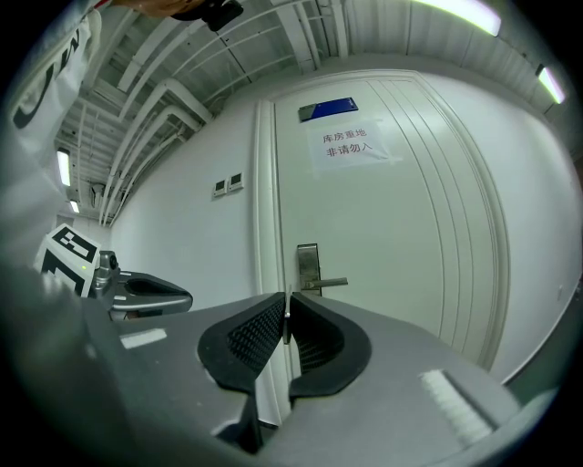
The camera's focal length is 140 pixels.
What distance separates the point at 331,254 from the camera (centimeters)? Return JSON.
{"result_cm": 43.8}

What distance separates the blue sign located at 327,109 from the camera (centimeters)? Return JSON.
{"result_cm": 52.3}

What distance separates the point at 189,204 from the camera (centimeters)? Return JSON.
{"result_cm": 74.5}

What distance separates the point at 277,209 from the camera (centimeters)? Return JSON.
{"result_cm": 52.9}

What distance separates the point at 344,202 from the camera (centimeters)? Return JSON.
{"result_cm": 44.9}

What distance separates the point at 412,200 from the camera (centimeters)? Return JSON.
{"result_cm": 37.3}

